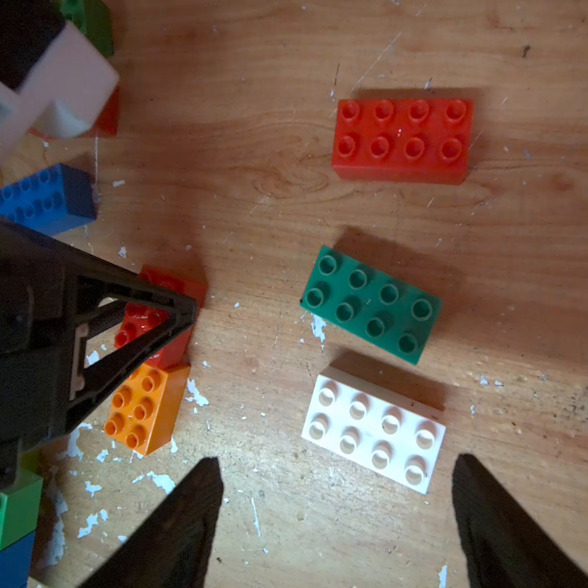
Q1. Which way should a wrist camera swing, left or right, to re-center its view from the white brick located at (374, 431) to the orange brick located at (144, 406)?
A1. left

Q2. Held up as a printed transparency and seen from its printed side, which side of the orange brick located at (144, 406) would the white brick located at (374, 431) be on, left or right?
A2. right

